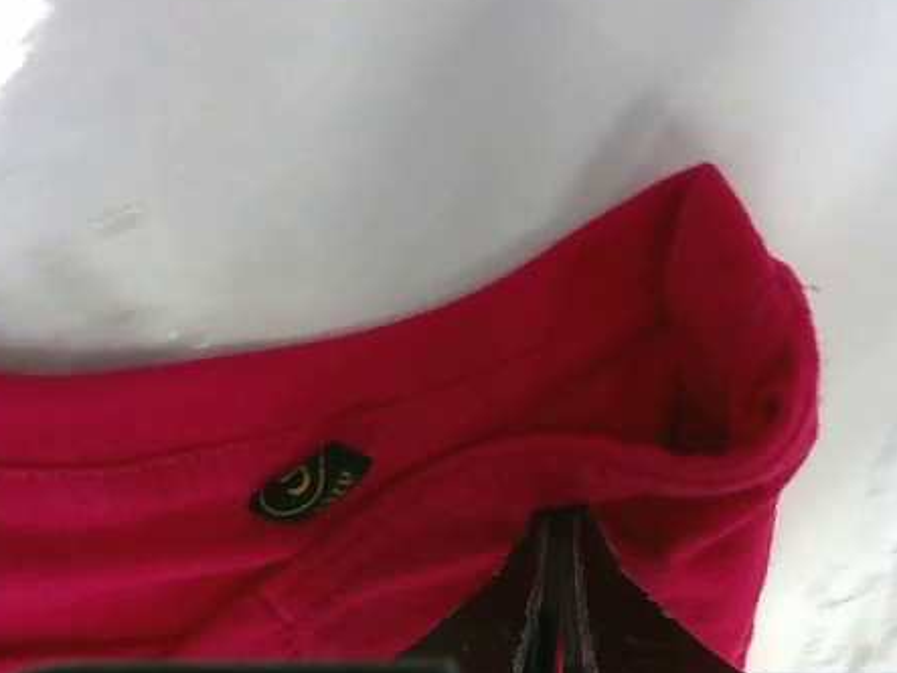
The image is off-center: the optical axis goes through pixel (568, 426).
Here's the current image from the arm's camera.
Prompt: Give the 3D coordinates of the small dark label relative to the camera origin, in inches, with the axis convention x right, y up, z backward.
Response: (-1.5, -0.3, -5.0)

